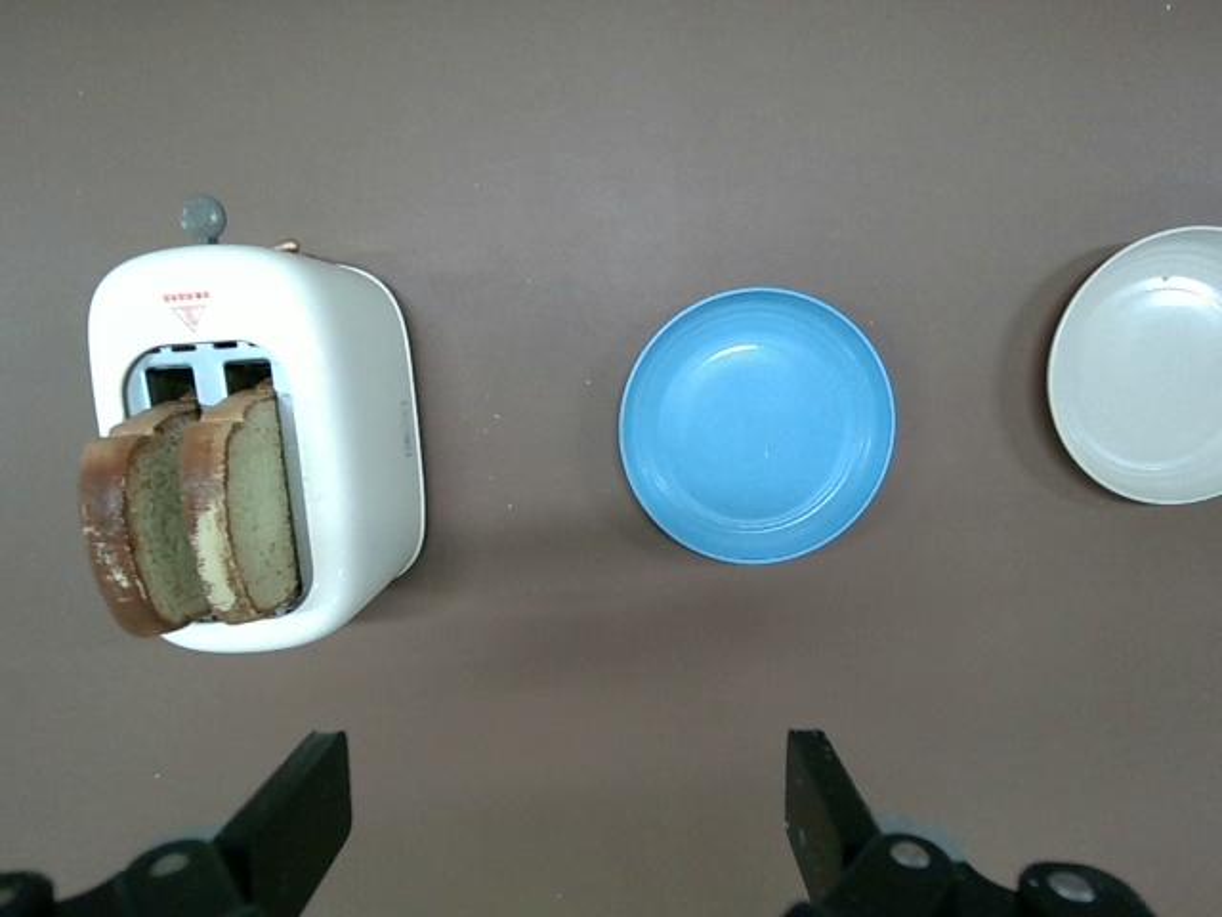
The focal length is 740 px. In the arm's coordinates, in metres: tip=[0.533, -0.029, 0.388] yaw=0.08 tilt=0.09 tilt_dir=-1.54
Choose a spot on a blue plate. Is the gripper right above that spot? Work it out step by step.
Blue plate: at (758, 423)
Going straight down, the gripper lands at: (605, 456)
Gap right in the image ≈ 0.114 m
Gap up in the image ≈ 0.023 m
Image right, in the arm's axes = (cos(yaw), sin(yaw)) = (cos(0.08), sin(0.08)) = (0.997, 0.080)
Image up, in the arm's axes = (-sin(yaw), cos(yaw)) = (-0.080, 0.997)
Move = gap right × image right + gap up × image up = 0.114 × (0.997, 0.080) + 0.023 × (-0.080, 0.997) = (0.112, 0.032) m
Goal = tip + move = (0.533, -0.029) + (0.112, 0.032) = (0.645, 0.003) m
Length of the move = √(0.112² + 0.032²) = 0.116 m
Lined up (within 0.02 m)? 0.116 ≥ 0.02, so no
